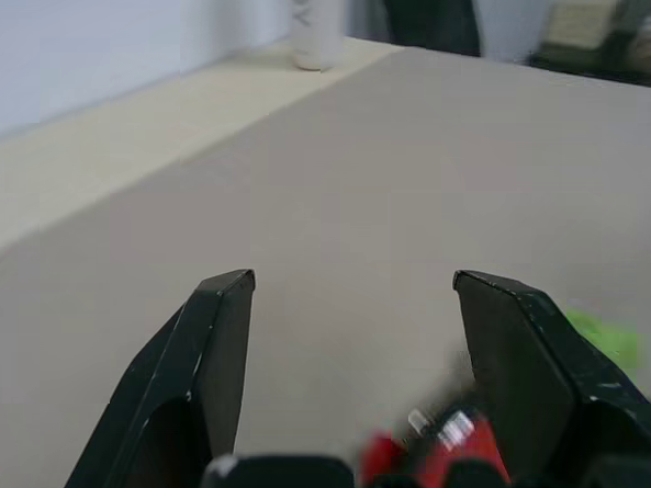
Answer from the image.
> The spot at pixel (180, 311): less than 0.05 m from camera? Yes or no?
no
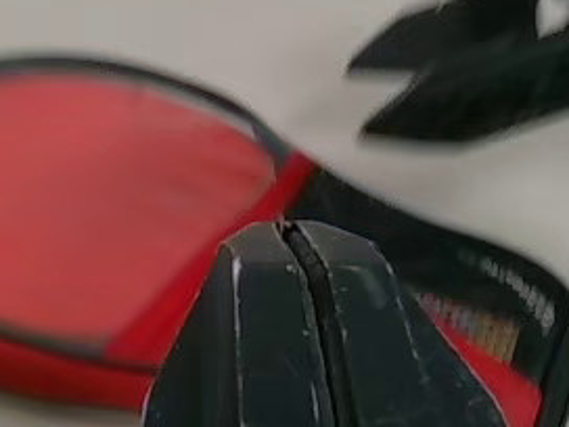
> The spot at pixel (272, 354): less than 0.09 m from camera? Yes or no?
yes
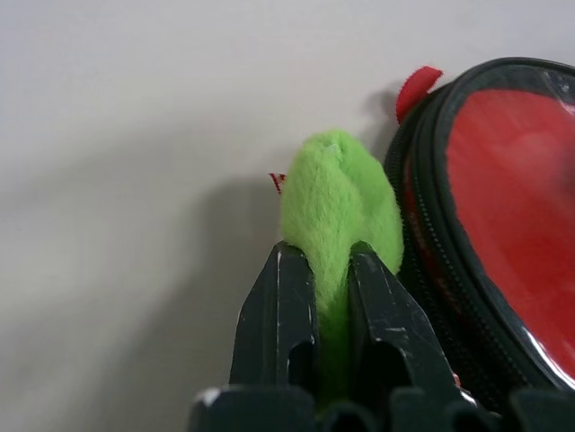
> The spot at pixel (117, 354): less than 0.2 m from camera? Yes or no?
yes
